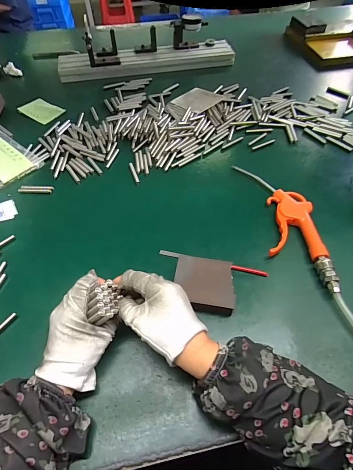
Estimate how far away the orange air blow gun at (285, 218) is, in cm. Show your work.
Edges: (232, 166), (339, 293)
Actual size ≈ 26.8 cm
Size in the image = √((339 − 232)² + (293 − 166)²) = 166 px
Focal length ≈ 280 px
Depth = focal length × actual size / size in the image = 280 × 26.8 / 166 = 45.2 cm
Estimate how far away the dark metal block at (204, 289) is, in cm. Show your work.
Edges: (204, 258), (204, 312)
Actual size ≈ 7.4 cm
Size in the image = 312 − 258 = 54 px
Depth = focal length × actual size / size in the image = 280 × 7.4 / 54 = 38.4 cm
